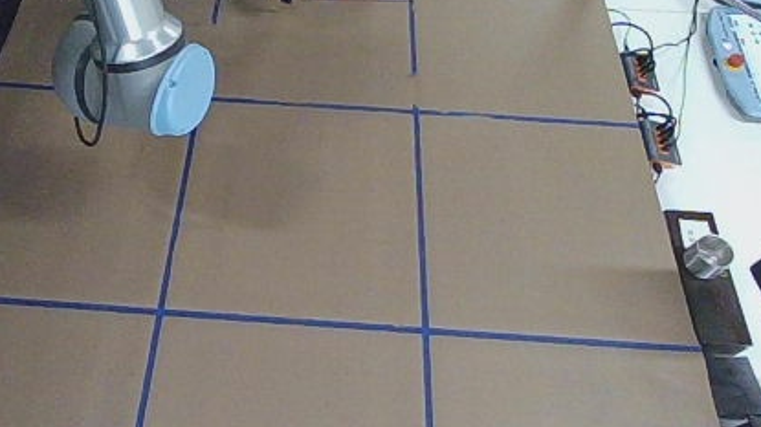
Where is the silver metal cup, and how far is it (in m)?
(708, 255), 1.095 m
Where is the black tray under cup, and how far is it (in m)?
(719, 317), 1.058 m
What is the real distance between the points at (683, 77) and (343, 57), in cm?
72.0
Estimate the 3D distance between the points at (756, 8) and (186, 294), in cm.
135.9
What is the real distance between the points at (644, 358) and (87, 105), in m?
0.86
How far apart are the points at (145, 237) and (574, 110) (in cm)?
79.5
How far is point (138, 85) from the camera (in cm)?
80.2
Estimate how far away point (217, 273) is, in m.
1.06
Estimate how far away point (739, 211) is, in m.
1.24
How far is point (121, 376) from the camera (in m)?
0.97
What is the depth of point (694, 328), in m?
1.02
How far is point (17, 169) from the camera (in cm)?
116.6
